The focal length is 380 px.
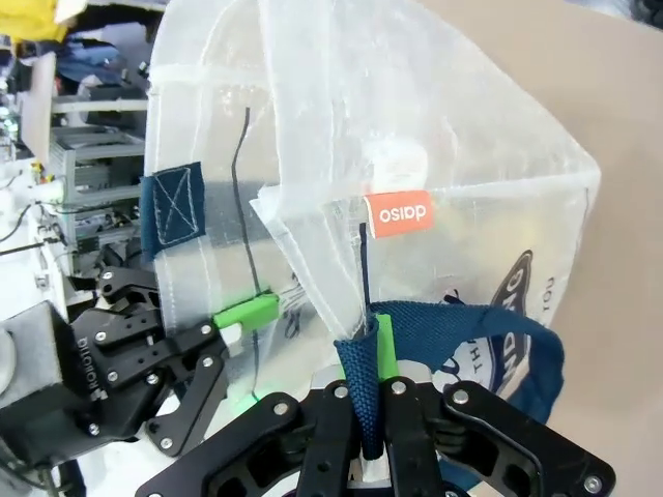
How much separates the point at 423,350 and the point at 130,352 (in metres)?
0.150

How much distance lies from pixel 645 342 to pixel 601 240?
0.373ft

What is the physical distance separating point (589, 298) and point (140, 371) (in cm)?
37.0

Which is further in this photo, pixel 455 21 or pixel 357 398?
pixel 455 21

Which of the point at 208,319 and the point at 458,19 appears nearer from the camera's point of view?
the point at 208,319

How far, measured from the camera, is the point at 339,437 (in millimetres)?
89

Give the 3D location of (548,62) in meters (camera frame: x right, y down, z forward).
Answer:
(0.209, -0.192, 0.296)

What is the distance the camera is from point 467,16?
1.090ft

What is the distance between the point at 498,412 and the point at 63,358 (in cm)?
18.1

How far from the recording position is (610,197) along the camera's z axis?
0.930 feet

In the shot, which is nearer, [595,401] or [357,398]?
[357,398]

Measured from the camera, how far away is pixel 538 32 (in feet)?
0.969

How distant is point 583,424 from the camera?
0.309 m

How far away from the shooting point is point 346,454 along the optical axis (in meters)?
0.083

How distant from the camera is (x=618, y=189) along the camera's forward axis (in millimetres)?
278

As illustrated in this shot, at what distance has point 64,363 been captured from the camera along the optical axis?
0.140 m

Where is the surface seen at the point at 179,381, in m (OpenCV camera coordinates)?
(-0.084, 0.067, 0.183)

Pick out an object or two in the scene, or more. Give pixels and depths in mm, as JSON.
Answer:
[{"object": "navy strap", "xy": [356, 362], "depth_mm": 114}]
